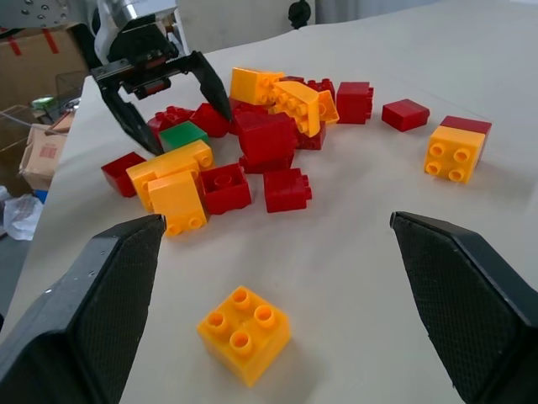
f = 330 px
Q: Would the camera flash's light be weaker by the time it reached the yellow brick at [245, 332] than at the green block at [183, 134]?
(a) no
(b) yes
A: a
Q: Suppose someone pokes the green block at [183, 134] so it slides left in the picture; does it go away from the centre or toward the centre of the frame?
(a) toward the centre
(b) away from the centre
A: b
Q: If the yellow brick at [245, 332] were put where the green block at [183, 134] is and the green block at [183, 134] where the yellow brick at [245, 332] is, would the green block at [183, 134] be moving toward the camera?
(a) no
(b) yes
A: b
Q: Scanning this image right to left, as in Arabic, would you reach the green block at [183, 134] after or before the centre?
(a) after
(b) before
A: a
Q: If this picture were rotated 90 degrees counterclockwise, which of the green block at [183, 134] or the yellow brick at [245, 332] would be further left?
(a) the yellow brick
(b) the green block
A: b
